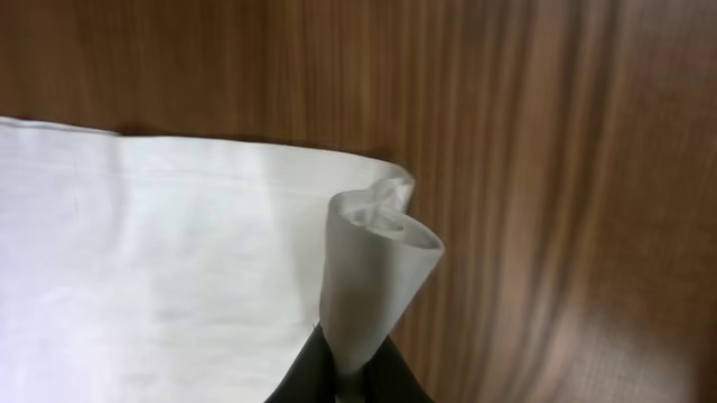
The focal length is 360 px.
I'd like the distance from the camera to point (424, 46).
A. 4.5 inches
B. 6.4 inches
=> B.
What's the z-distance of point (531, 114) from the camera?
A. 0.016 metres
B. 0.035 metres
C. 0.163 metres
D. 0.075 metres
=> C.
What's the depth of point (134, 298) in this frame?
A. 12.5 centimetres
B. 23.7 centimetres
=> B.
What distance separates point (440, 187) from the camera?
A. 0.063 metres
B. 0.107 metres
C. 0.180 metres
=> C.
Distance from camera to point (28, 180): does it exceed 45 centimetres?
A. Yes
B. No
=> B.
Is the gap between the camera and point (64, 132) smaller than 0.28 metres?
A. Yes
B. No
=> A.
